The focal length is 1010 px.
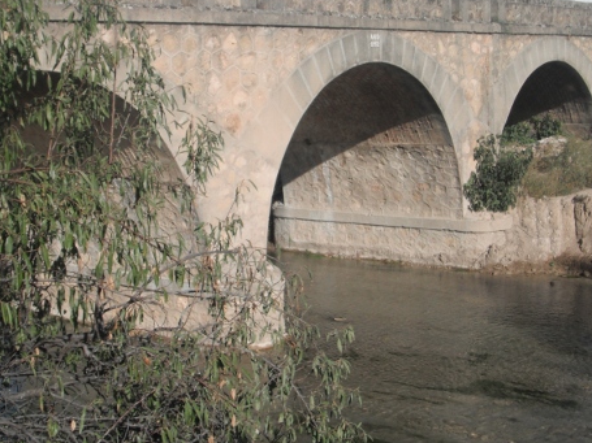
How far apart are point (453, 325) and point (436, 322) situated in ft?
0.69

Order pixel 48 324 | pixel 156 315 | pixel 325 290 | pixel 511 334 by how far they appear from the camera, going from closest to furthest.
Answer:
pixel 48 324 → pixel 156 315 → pixel 511 334 → pixel 325 290

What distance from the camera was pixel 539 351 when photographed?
10471 millimetres

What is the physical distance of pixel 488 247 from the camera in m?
14.1

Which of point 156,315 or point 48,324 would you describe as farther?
point 156,315

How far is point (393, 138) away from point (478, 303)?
2775mm

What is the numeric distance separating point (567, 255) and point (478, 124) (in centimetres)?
224

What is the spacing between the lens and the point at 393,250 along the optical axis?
1474 centimetres

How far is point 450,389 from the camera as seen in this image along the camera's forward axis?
9257 mm

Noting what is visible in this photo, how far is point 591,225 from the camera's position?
46.6ft

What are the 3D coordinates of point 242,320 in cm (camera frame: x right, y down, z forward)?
(-25, 47, 475)

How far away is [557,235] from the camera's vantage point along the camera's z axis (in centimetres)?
1432

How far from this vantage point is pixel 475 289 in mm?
13285

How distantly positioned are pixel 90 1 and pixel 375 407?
16.2 ft

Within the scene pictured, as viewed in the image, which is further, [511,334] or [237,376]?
[511,334]

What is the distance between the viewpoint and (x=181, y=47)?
29.0 ft

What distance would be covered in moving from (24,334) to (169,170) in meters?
4.87

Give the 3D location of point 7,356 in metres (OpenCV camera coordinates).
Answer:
(-1.24, 0.58, 4.28)

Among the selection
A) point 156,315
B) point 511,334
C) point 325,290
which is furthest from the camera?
point 325,290

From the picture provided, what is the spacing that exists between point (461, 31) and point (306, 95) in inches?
149

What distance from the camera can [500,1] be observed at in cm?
1422

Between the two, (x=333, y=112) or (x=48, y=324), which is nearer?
(x=48, y=324)

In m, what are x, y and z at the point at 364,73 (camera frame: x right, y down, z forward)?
(0.84, -1.82, 12.34)
